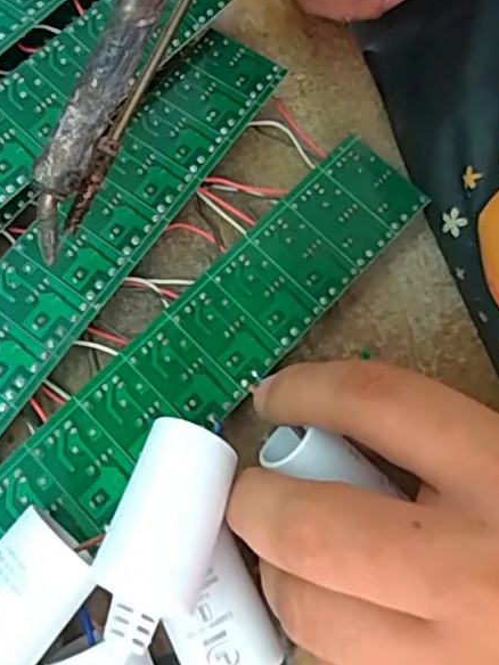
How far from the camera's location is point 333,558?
15.8 cm

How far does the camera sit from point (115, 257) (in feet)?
0.727

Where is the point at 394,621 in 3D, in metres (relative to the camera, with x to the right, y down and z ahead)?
(0.030, 0.062, 0.163)

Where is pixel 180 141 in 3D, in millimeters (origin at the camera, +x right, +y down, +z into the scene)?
(-26, -73, 237)

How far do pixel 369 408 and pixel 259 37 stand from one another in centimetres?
18.0

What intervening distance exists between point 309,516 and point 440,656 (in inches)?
1.49

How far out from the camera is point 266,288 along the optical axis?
0.757 ft

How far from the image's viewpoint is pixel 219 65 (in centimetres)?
24.8

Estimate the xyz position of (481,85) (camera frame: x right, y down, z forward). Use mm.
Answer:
(81, -88, 231)

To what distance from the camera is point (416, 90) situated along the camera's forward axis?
260 mm

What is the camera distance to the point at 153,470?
0.179m

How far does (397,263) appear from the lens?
0.258 m

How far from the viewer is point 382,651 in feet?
0.545

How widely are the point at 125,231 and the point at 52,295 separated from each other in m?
0.034

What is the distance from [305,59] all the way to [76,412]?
17.8cm

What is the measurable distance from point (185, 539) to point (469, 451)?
7.2 cm

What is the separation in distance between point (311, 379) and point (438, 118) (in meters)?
0.120

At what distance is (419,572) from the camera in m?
0.155
